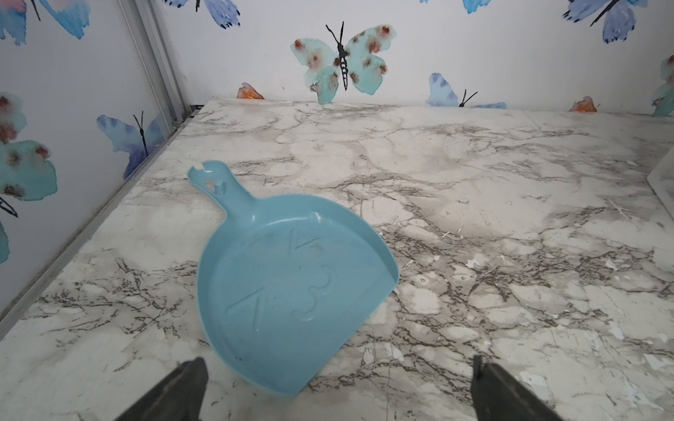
Operator: How much distance lies between pixel column 296, row 51 and pixel column 634, row 384, point to point? I need it in mm. Answer in JSON.
Robot: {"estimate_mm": 481}
Operator: How much distance lies between pixel column 561, row 161 and pixel column 415, row 16, point to point? I need it in mm. Answer in JSON.
Robot: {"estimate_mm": 262}
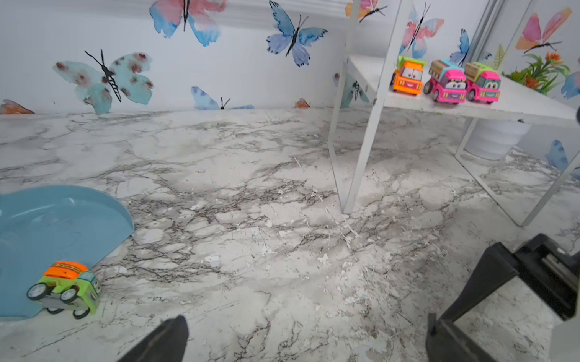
Operator: How much distance lies between pixel column 379, row 303 and pixel column 135, row 34, point to point? I need it in mm. Answer in JSON.
Robot: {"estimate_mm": 562}
Operator: How much distance lies between pixel column 304, row 21 and pixel column 201, row 32, point to point? I need it in mm. Answer in JSON.
Robot: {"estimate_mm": 211}
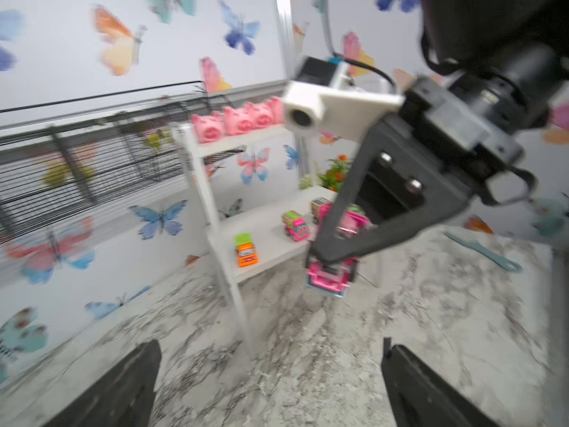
Operator: How much distance lies between pixel column 81, row 67 and pixel column 249, row 54, point to point? I need it in mm. Answer in JSON.
Robot: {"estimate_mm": 429}
Operator: How much distance lies between pixel column 268, row 289 and pixel column 288, row 356, point to point? I need it in mm. Answer in JSON.
Robot: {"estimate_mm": 163}
